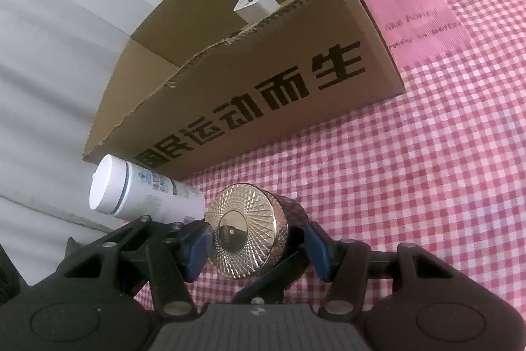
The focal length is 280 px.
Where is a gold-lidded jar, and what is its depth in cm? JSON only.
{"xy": [251, 221], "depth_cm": 13.3}
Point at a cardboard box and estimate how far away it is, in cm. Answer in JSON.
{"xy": [200, 89], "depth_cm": 16.5}
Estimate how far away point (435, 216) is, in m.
0.131
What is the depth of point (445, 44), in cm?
15.5
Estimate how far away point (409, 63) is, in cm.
17.2
